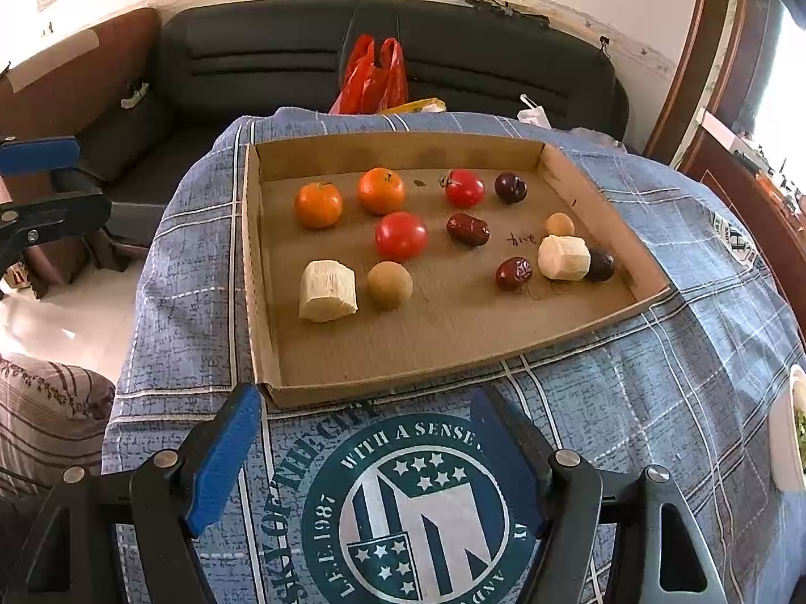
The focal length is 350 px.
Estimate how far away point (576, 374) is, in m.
0.191
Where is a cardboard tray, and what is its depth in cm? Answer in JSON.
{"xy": [456, 321], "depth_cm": 20.8}
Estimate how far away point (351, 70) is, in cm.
90.6
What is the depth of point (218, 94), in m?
1.080
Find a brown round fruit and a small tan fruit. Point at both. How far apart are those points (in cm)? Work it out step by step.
Brown round fruit: pixel (513, 272), depth ≈ 21.5 cm
Small tan fruit: pixel (390, 285), depth ≈ 19.7 cm
Gap in the image plane ≈ 8.4 cm
Depth gap = 21.5 - 19.7 = 1.8 cm
Total distance = sqrt(gap in the image plane^2 + depth gap^2) = sqrt(8.4^2 + 1.8^2) = 8.6 cm
